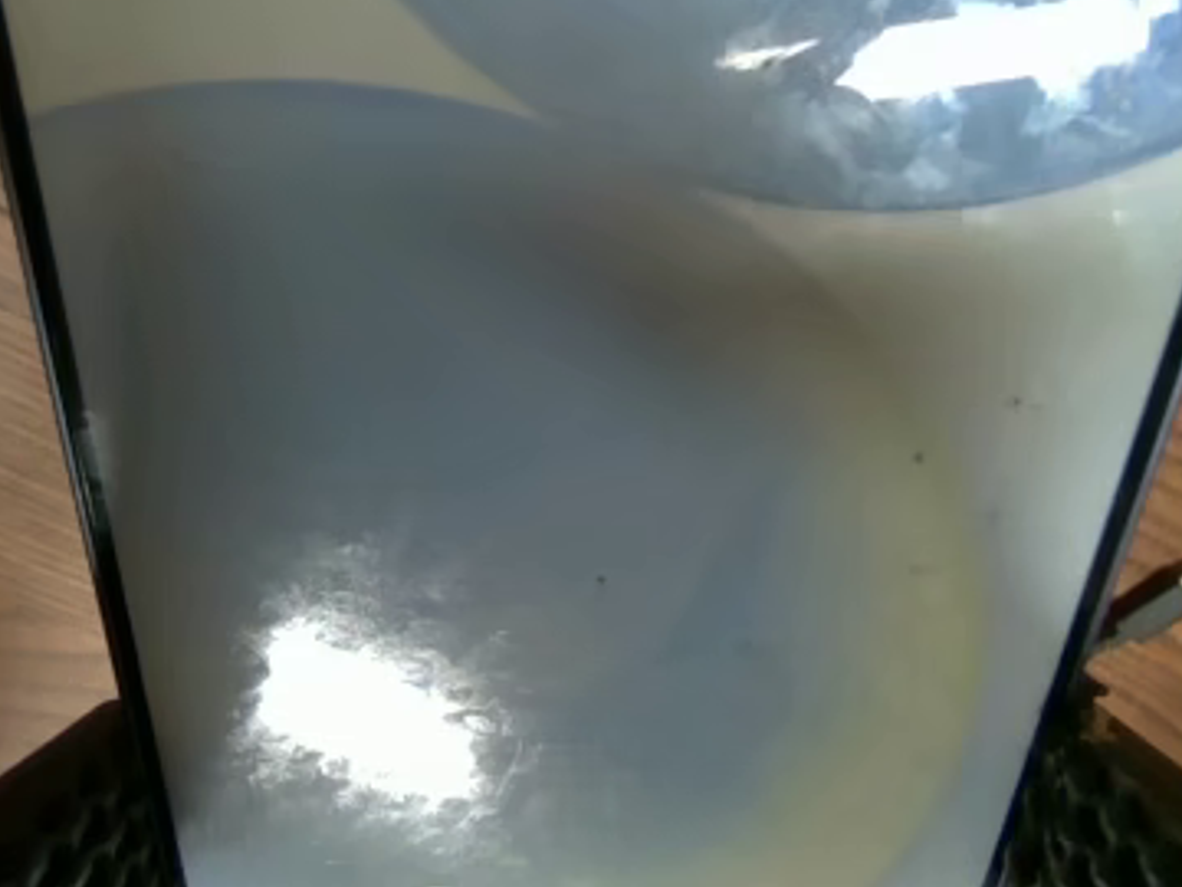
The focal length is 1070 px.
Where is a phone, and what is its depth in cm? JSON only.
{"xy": [632, 149], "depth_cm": 6.3}
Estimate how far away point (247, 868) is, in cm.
9.4
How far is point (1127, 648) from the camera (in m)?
0.301
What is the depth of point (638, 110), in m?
0.062
